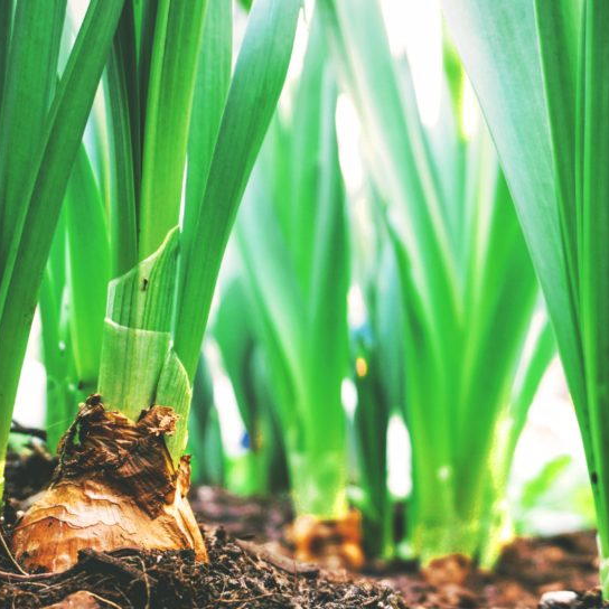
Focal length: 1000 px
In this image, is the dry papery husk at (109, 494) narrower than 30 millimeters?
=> No.
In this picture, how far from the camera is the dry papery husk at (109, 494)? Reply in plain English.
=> That's 238 millimeters.
